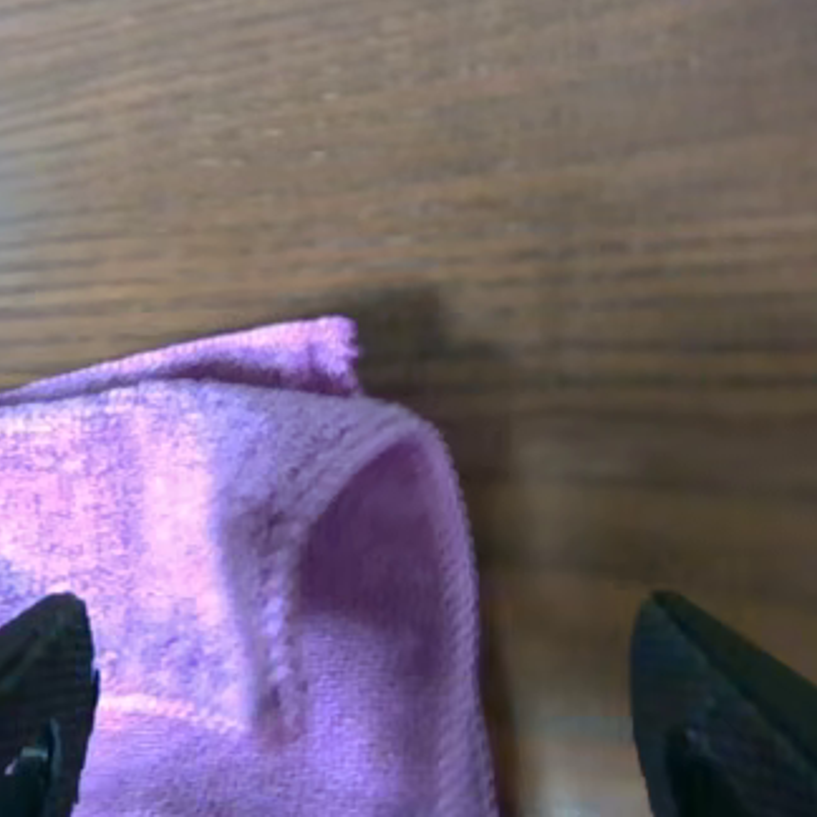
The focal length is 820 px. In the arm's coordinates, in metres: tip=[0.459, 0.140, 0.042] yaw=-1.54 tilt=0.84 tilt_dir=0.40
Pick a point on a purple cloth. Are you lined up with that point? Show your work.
Purple cloth: pixel (187, 485)
Going straight down, the gripper lands at: (446, 656)
Offset right in the picture ≈ -0.039 m
Offset up in the picture ≈ 0.026 m
Picture right, in the arm's axes = (cos(yaw), sin(yaw)) = (cos(-1.54), sin(-1.54)) = (0.031, -1.000)
Picture up, in the arm's axes = (-sin(yaw), cos(yaw)) = (1.000, 0.031)
Move = offset right * picture right + offset up * picture up = -0.039 * (0.031, -1.000) + 0.026 * (1.000, 0.031) = (0.025, 0.040) m
New position = tip + move = (0.459, 0.140) + (0.025, 0.040) = (0.484, 0.180) m
Length of the move = sqrt(0.025^2 + 0.040^2) = 0.047 m
Lined up (within 0.02 m)? 0.047 >= 0.02, so no
